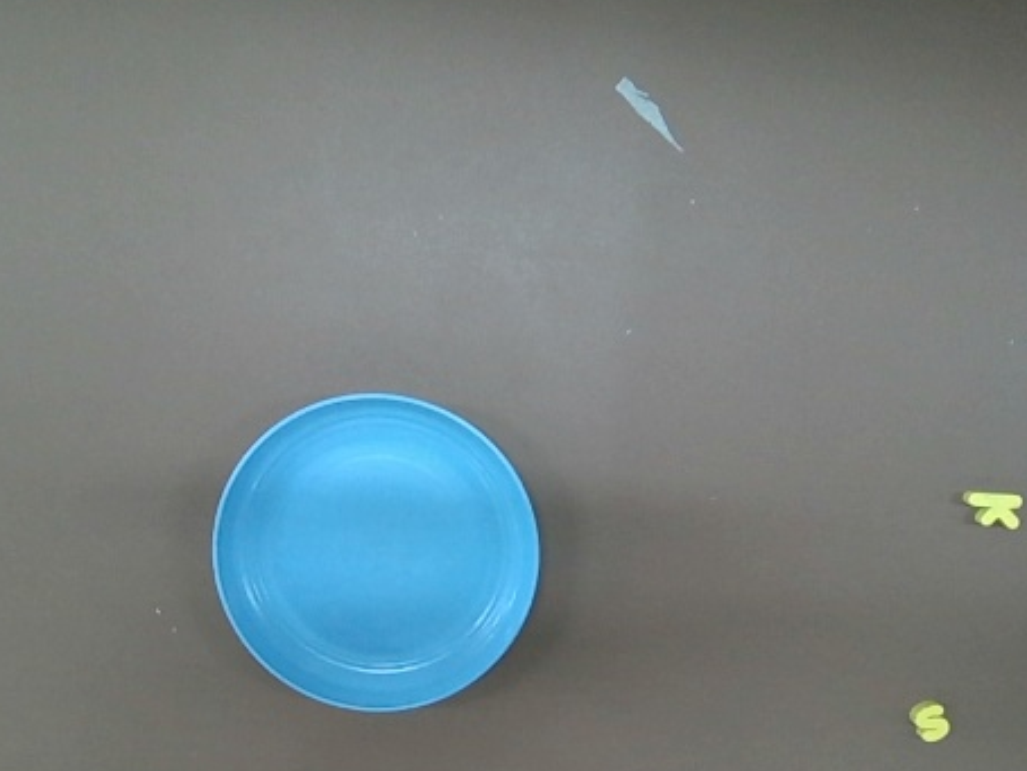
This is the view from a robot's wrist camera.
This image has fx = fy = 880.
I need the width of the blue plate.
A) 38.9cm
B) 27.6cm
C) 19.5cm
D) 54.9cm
C)

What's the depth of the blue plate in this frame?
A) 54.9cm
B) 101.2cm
A)

